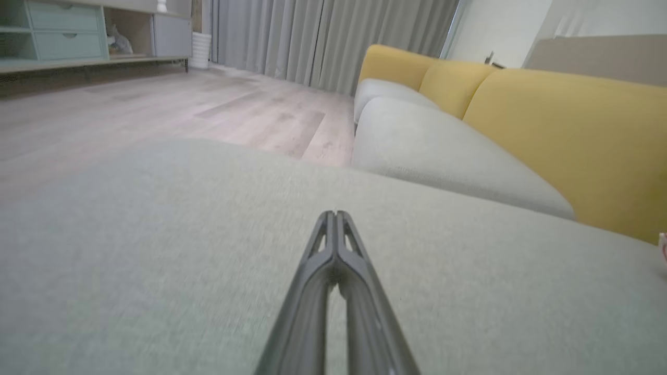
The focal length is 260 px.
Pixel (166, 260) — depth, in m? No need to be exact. around 0.19 m
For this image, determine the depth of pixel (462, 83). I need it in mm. around 1590 mm
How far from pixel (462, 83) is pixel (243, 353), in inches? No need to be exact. around 74 in
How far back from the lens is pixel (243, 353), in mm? around 146 mm
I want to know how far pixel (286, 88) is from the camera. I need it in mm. around 2865 mm
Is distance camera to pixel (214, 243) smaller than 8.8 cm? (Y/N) N
